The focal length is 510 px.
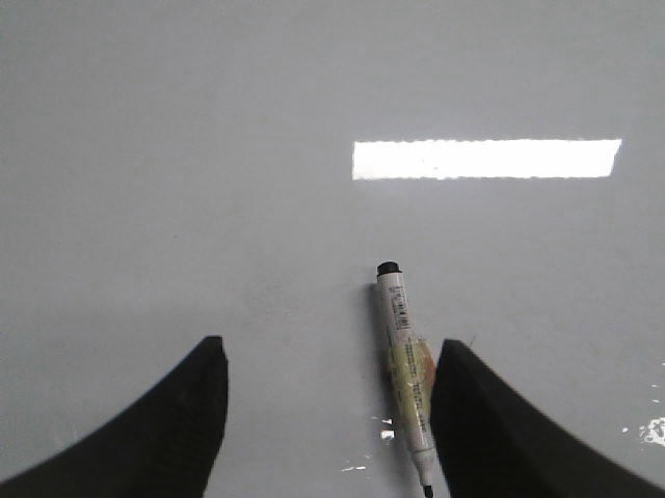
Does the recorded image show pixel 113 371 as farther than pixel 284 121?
No

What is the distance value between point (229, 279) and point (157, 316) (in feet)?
0.158

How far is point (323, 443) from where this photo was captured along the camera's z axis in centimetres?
30.0

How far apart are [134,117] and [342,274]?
18.1 cm

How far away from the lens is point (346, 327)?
0.321 meters

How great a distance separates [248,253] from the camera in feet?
1.091

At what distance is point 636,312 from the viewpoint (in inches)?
13.18

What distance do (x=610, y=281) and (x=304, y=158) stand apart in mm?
219

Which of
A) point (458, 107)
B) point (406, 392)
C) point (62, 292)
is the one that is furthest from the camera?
point (458, 107)

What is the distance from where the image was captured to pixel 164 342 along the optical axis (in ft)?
1.024

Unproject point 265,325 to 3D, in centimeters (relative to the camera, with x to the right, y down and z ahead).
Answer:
(-4.2, 6.0, 31.9)

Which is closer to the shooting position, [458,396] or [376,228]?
[458,396]

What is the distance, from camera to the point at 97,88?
36.3 centimetres

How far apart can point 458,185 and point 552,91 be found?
4.12 inches

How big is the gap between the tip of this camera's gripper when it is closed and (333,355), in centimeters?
20.4

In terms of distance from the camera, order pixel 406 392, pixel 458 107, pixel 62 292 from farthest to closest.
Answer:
pixel 458 107
pixel 62 292
pixel 406 392

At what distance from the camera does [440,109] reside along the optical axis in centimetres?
36.9

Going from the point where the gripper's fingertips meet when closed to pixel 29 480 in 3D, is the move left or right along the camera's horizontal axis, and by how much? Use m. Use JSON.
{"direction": "left", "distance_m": 0.037}

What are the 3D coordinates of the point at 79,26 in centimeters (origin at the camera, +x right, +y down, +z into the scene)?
(-18.5, -14.8, 37.8)

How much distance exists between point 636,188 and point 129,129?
13.89 inches

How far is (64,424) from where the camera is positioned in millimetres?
294

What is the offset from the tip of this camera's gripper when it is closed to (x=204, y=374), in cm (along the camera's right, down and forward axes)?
(-2.3, -0.6, -2.3)

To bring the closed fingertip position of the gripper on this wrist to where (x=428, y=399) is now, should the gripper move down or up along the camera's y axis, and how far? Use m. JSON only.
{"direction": "down", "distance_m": 0.065}

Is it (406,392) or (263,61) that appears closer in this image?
(406,392)

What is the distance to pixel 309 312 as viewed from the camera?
323 mm

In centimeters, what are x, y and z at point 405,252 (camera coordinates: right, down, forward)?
(4.8, 1.6, 33.7)

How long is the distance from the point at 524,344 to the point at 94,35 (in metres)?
0.367
